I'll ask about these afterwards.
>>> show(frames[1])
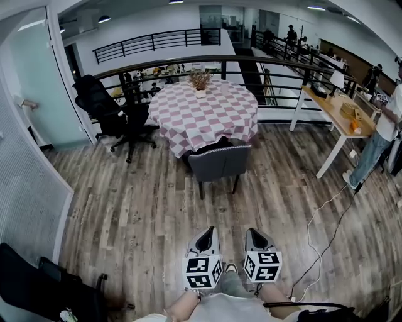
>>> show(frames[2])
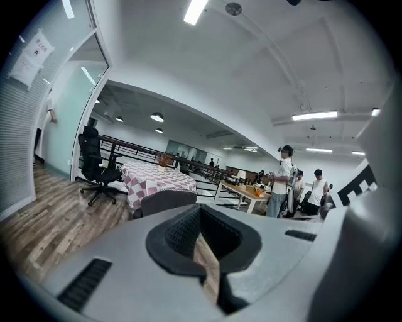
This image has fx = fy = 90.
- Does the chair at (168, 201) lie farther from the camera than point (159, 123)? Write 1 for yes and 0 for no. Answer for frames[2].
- 0
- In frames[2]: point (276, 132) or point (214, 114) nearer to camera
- Point (214, 114).
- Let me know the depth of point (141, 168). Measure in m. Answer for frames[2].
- 1.05 m.
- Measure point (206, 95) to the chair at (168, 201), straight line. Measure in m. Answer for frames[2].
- 2.39 m.
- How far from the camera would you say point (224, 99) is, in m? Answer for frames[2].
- 2.28 m.
